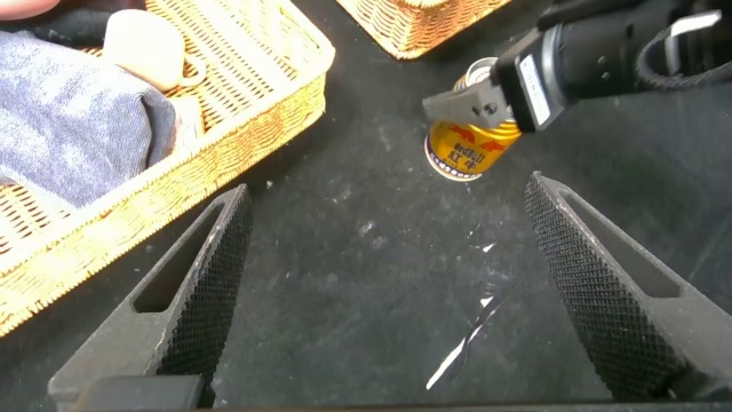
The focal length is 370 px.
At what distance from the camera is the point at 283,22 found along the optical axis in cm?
31.2

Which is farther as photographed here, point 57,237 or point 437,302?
point 437,302

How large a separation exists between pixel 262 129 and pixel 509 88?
0.18 m

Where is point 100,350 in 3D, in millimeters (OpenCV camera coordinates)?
(-48, 27, 68)

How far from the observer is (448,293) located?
298mm

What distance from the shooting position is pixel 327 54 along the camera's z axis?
0.29 meters

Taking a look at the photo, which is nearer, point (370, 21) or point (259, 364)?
point (259, 364)

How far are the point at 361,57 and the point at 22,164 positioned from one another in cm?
29.6

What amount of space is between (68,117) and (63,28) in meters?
0.12

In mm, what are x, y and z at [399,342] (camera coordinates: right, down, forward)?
(31, 104, 277)

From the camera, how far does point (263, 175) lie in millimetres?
315

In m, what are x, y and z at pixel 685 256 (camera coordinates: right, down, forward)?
(0.310, 0.050, 0.347)

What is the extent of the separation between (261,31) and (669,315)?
1.197 feet

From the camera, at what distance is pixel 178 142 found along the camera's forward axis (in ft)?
0.92

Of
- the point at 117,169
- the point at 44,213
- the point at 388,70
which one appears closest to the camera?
the point at 117,169

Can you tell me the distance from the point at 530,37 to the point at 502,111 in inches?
1.83

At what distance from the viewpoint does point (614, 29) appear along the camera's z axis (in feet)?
0.62

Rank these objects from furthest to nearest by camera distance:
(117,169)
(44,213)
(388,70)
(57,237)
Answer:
1. (388,70)
2. (44,213)
3. (117,169)
4. (57,237)

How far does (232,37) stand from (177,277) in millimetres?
336

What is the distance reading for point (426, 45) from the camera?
0.39 metres

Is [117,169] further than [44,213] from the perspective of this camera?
No

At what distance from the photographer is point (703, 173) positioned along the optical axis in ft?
1.29

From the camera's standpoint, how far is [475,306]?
298 mm
